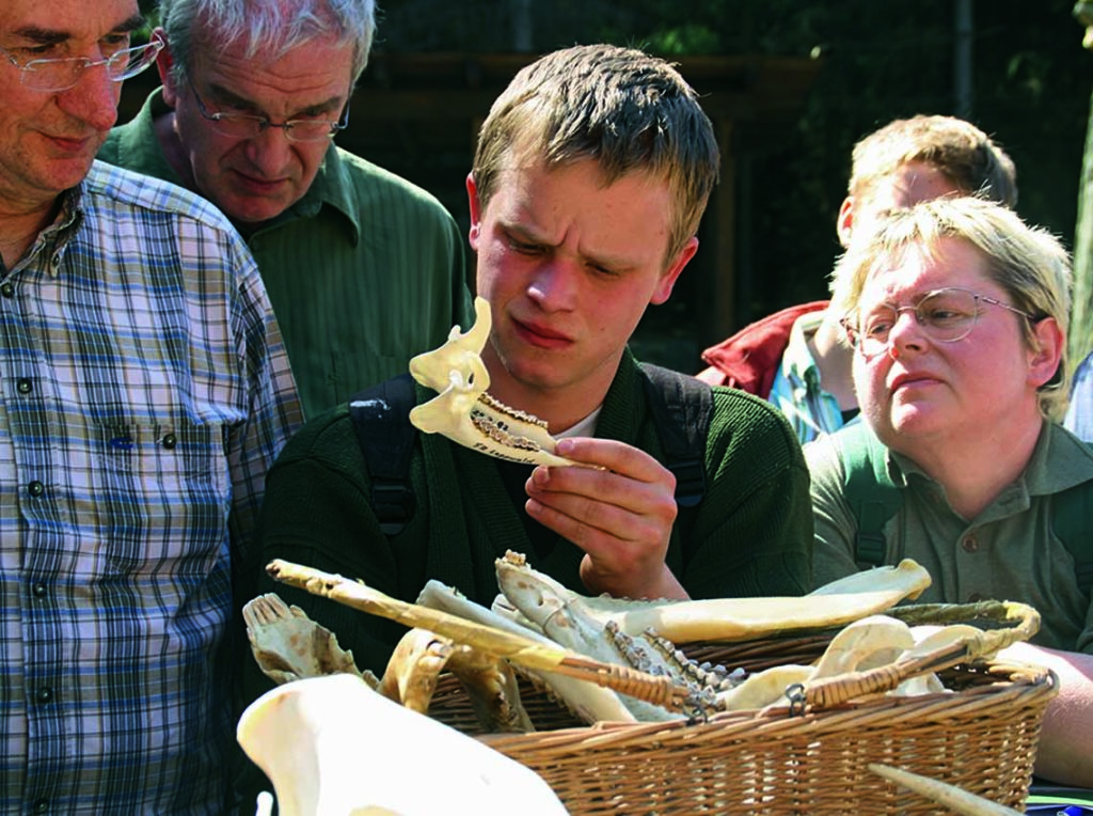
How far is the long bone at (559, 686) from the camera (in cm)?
178.8
